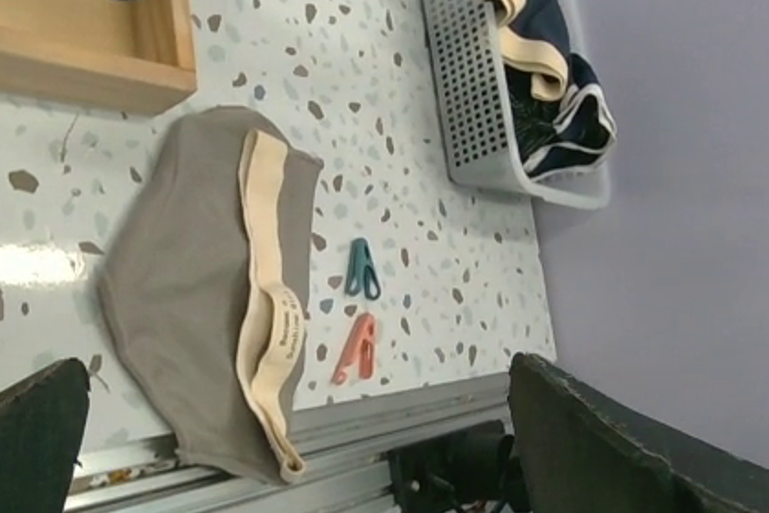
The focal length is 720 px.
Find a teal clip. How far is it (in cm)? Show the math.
Location: (361, 270)
Endpoints: (362, 239), (362, 292)
Span in pixels = 292 - 239 = 53 px
Physical span ≈ 5.0 cm
Depth = focal length · physical span / span in pixels = 720 · 5.0 / 53 = 67.9 cm
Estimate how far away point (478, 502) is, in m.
0.672
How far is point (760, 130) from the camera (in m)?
0.818
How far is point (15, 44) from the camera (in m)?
0.396
